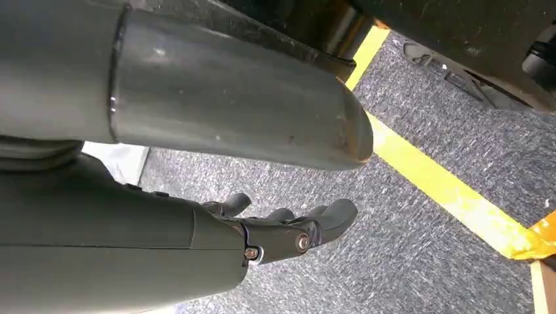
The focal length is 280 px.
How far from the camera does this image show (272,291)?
85.3cm

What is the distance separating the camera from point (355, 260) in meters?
0.668

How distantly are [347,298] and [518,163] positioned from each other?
0.465m

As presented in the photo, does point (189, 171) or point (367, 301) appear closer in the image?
point (367, 301)

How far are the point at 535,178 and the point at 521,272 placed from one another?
0.529 feet

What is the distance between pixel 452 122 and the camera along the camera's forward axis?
51.8cm

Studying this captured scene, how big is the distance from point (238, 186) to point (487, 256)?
2.143ft

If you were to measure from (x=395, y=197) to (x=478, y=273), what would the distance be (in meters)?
0.193

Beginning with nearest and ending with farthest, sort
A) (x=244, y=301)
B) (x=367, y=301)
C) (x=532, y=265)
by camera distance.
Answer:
1. (x=532, y=265)
2. (x=367, y=301)
3. (x=244, y=301)

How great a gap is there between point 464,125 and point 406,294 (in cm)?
36.8

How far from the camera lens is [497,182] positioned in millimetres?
482

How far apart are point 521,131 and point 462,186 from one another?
4.97 inches

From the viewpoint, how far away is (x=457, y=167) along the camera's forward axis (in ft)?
1.700

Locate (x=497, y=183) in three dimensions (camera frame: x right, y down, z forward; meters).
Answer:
(0.376, 0.042, 0.481)

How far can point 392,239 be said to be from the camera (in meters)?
0.607

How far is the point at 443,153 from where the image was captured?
1.741ft

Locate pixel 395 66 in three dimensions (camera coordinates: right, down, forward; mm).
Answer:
(238, -189, 573)

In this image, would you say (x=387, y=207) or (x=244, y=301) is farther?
(x=244, y=301)

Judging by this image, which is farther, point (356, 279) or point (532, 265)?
point (356, 279)

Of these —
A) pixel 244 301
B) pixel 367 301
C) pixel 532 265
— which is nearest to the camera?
pixel 532 265

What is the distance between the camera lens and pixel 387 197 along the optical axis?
0.607m

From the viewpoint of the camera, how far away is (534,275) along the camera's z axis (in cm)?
42.5

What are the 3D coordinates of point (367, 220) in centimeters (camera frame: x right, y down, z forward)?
(20.2, 13.8, 64.0)
